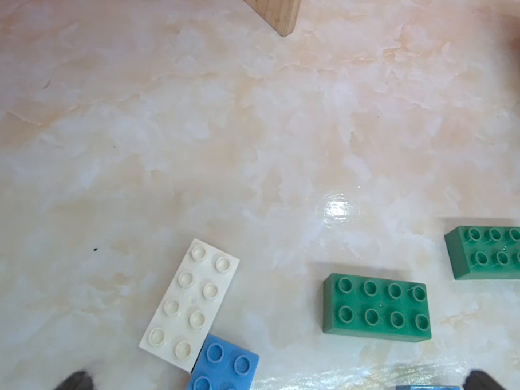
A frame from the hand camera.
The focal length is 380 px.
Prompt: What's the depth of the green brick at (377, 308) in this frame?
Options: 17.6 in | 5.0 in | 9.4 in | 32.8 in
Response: 9.4 in

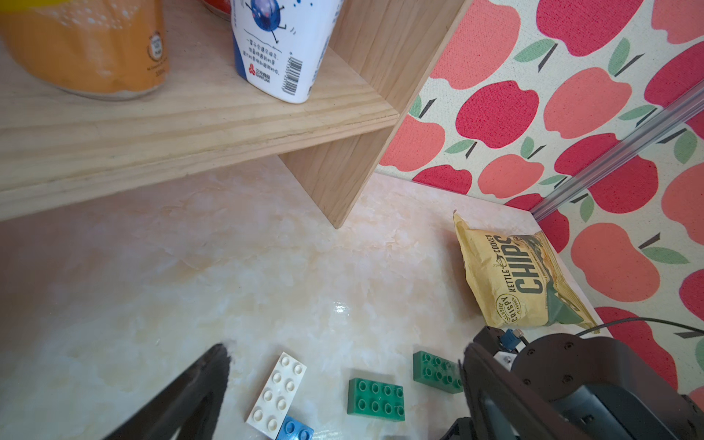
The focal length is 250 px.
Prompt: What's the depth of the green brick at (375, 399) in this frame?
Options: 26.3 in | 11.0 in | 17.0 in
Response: 11.0 in

